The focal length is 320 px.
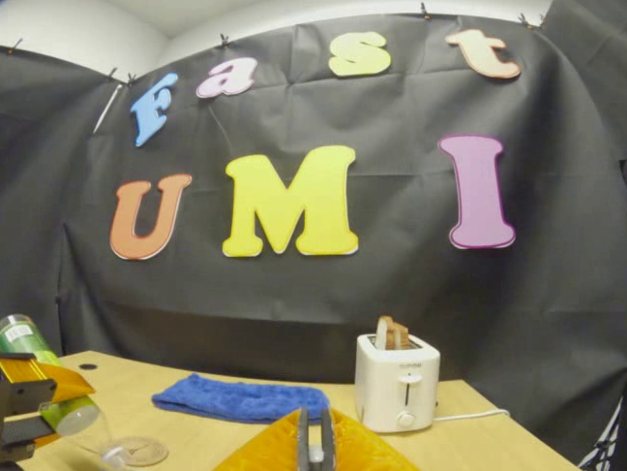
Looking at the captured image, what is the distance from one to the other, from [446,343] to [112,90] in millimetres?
1830

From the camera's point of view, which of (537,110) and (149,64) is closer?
(537,110)

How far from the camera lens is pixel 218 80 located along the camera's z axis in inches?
38.72

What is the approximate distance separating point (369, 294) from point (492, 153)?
471 millimetres

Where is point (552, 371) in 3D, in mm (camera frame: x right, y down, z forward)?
(547, 326, 477)

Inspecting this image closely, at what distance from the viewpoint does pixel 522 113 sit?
23.73 inches

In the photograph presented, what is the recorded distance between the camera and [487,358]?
564 millimetres

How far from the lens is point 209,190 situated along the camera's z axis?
84.2 cm

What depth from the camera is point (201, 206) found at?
2.730ft

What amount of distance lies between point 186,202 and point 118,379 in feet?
1.933

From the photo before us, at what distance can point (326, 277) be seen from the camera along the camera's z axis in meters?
0.693

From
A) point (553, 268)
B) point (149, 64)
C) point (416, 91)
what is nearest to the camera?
point (553, 268)

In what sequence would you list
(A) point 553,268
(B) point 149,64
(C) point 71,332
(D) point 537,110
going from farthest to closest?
1. (B) point 149,64
2. (C) point 71,332
3. (D) point 537,110
4. (A) point 553,268

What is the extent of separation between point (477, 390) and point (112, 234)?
1.184m

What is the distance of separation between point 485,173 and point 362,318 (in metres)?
0.463

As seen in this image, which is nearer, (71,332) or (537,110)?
(537,110)

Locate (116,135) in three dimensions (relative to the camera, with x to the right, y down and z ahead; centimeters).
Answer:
(-82.0, -50.8, 105.0)

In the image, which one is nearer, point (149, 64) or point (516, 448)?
point (516, 448)

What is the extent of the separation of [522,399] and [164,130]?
4.664 feet

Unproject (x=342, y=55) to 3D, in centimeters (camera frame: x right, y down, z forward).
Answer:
(9.0, -68.8, 87.0)

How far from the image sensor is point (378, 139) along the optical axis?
0.744 metres

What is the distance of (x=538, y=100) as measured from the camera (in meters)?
0.590

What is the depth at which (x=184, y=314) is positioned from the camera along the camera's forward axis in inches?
29.52
